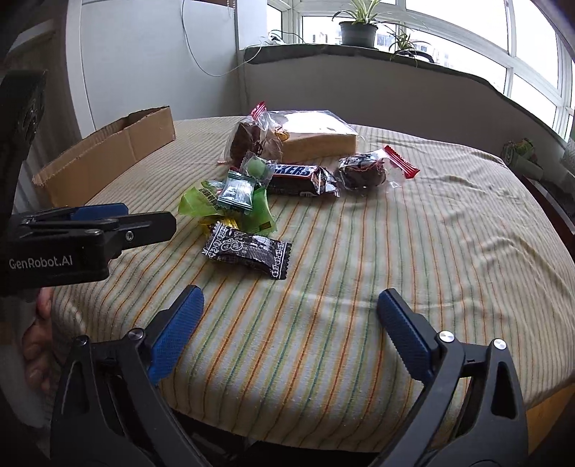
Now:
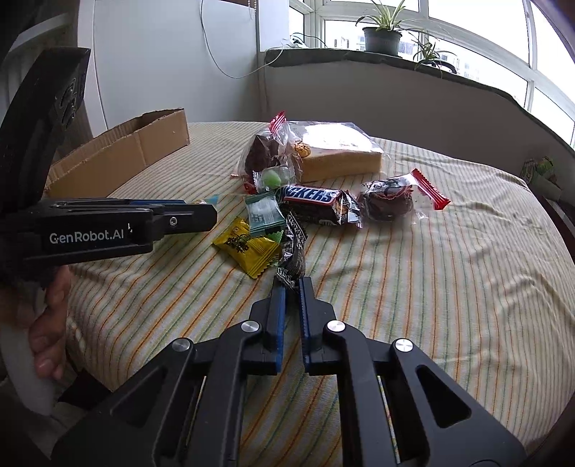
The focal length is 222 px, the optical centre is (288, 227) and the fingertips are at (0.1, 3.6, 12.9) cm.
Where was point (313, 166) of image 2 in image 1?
[293, 148]
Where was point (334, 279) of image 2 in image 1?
[317, 239]
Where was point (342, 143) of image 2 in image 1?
[319, 128]
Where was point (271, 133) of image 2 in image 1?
[253, 120]
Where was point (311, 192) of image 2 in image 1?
[291, 168]
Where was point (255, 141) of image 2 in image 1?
[238, 129]
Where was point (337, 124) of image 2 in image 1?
[314, 111]
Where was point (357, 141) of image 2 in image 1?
[333, 126]
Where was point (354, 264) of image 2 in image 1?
[334, 226]
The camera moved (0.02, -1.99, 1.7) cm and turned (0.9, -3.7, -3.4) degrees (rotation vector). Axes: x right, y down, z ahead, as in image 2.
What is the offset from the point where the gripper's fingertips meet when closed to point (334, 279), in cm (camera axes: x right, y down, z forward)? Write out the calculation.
In image 1: (317, 239)
Lens distortion: small
With the camera's turn undone = (317, 239) rotated by (-0.9, 3.7, 3.4) degrees = (331, 245)
Parallax in y = 245 - 279 = -34 px
Pixels from centre = 245 - 227 = 18 px
Depth = (focal length * move down - pixels from centre * move ahead) / parallax = (222 * (-1.99) - 18 * 1.7) / (-34) = (-441.78 - 30.6) / (-34) = -472.38 / (-34) = 13.9 cm
Right of the camera = (x - centre x) * depth / focal length = (334 - 288) * 13.9 / 222 = 2.9 cm
Down from the camera = (y - centre y) * depth / focal length = (279 - 227) * 13.9 / 222 = 3.3 cm
Offset = (right, down, depth) - fingertips = (2.9, 3.3, 13.9) - (0.1, 3.6, 12.9) = (2.8, -0.3, 1.0) cm
Between the fingers? maybe
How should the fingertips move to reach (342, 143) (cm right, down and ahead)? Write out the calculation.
In image 1: (319, 128)
Lens distortion: too large to triangulate
Depth ~ 21.8 cm
Right of the camera ~ 5.7 cm
Down from the camera ~ -8.8 cm
Offset = (right, down, depth) - fingertips = (5.7, -8.8, 21.8) - (0.1, 3.6, 12.9) = (5.6, -12.4, 8.9) cm
Between the fingers? no
